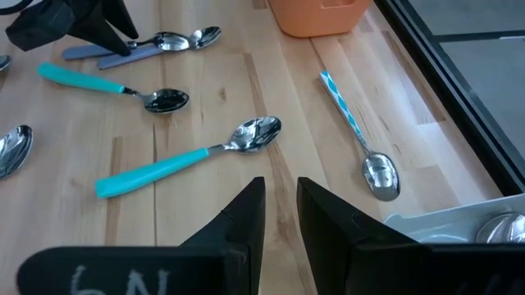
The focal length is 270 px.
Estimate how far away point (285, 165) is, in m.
0.287
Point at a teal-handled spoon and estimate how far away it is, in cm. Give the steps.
Position in the image: (166, 99)
Endpoints: (40, 74), (185, 105)
Span in the image = √((185 - 40)² + (105 - 74)²) = 148 px
True span ≈ 18.0 cm
Distance = focal length · true span / span in the image = 270 · 18.0 / 148 = 32.8 cm
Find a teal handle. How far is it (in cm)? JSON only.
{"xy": [113, 185], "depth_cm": 25.0}
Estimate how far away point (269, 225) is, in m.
0.254
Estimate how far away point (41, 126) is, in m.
0.293
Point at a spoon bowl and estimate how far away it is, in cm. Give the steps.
Position in the image: (17, 140)
Endpoints: (16, 127), (16, 170)
Span in the image = 170 - 127 = 43 px
True span ≈ 4.4 cm
Distance = focal length · true span / span in the image = 270 · 4.4 / 43 = 27.6 cm
